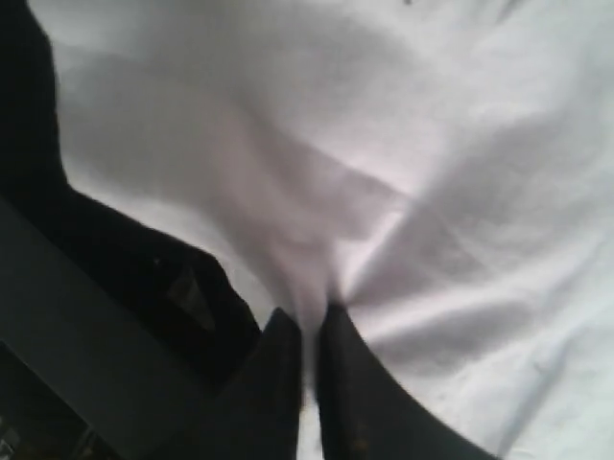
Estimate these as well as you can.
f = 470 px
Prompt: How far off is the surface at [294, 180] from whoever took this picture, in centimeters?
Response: I'd say 11.4 cm.

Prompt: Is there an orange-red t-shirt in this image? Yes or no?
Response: no

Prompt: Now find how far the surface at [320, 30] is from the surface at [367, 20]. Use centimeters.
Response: Roughly 0.9 cm.

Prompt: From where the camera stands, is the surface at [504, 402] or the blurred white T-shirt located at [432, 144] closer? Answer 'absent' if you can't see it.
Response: I'd say the blurred white T-shirt located at [432, 144].

